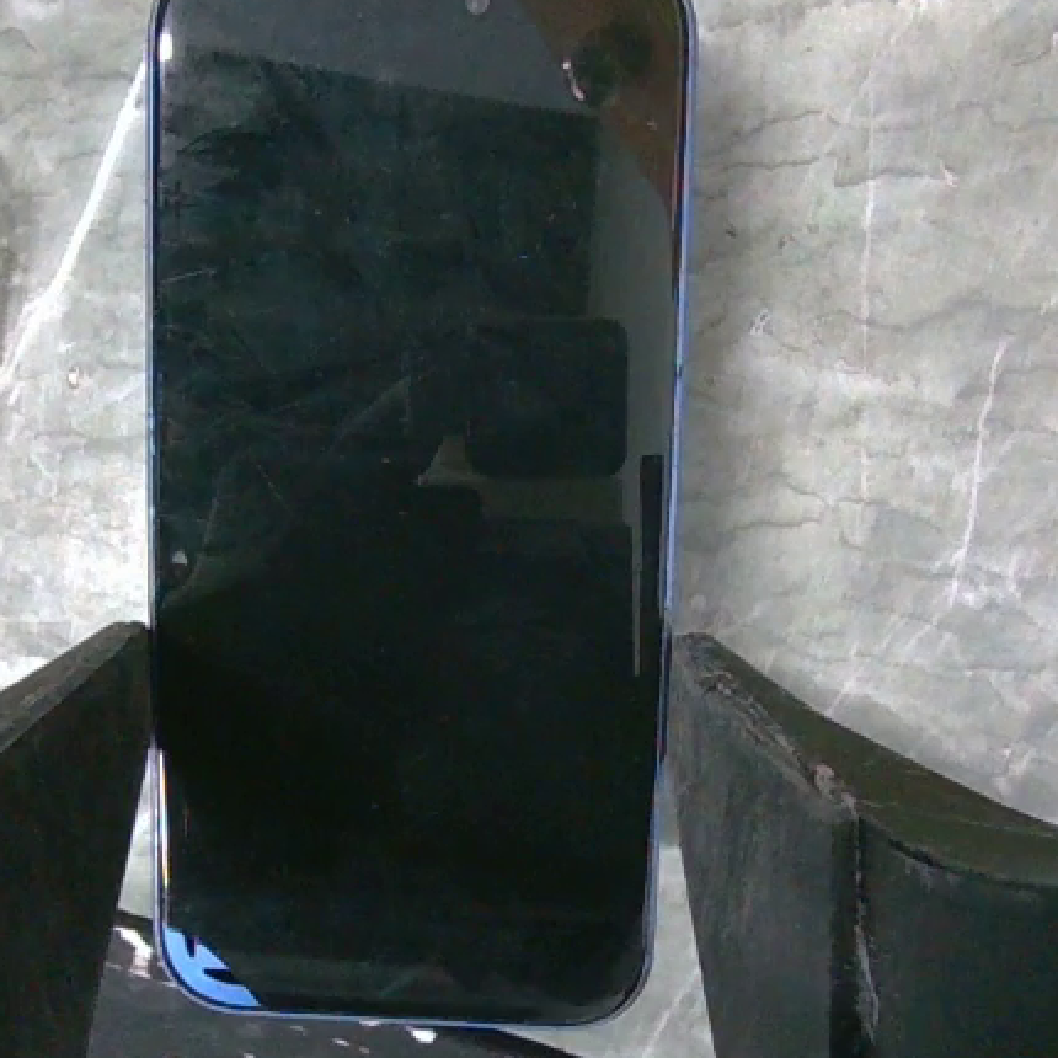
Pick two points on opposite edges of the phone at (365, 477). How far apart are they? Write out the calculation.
Actual size ≈ 6.9 cm
Endpoints: (154, 471), (673, 488)
Size in the image = √((673 - 154)² + (488 - 471)²) = 519 px
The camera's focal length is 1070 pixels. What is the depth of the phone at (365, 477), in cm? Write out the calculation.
Depth = focal length · actual size / size in the image = 1070 · 6.9 / 519 = 14.2 cm
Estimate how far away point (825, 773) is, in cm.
9.1
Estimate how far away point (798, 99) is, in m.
0.152
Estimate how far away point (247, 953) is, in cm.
15.1
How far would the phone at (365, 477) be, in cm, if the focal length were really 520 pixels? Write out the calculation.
Depth = focal length · actual size / size in the image = 520 · 6.9 / 519 = 6.9 cm
